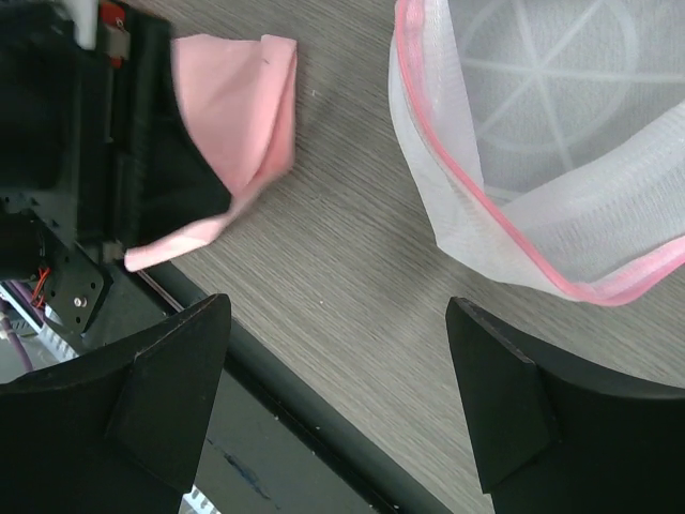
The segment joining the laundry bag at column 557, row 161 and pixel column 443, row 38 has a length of 4.7 inches.
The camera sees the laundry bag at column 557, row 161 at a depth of 9.1 inches.
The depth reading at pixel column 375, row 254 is 10.9 inches.
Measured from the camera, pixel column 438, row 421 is 10.6 inches away.
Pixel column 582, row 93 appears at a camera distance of 8.8 inches.
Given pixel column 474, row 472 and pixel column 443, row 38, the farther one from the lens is pixel column 474, row 472.
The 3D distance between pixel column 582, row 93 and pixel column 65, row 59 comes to 9.3 inches.
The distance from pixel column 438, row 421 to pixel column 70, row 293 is 13.5 inches.
